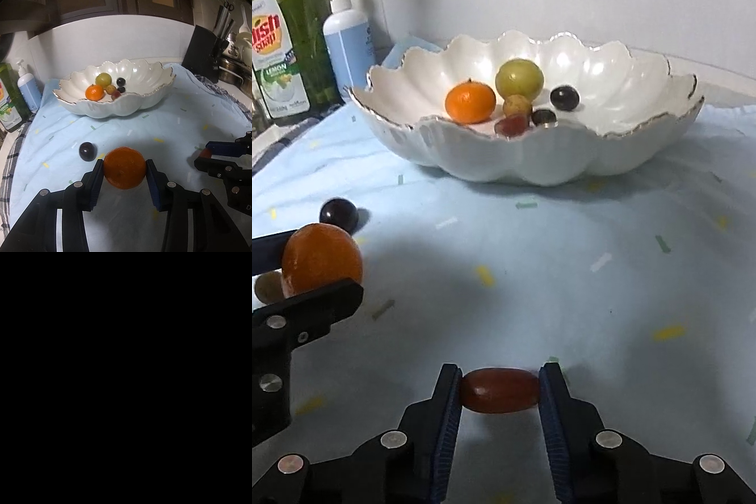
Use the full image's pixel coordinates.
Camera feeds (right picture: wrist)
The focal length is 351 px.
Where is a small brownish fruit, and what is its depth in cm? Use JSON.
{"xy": [267, 286], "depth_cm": 17.3}
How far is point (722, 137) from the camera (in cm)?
27.7
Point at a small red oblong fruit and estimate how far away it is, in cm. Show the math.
Location: (500, 390)
Endpoints: (499, 367), (499, 414)
Size in pixels = 414 − 367 = 47 px
Real size ≈ 1.6 cm
Distance = focal length × real size ÷ size in pixels = 351 × 1.6 ÷ 47 = 11.9 cm
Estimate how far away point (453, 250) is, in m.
0.200
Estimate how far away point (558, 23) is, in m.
0.328
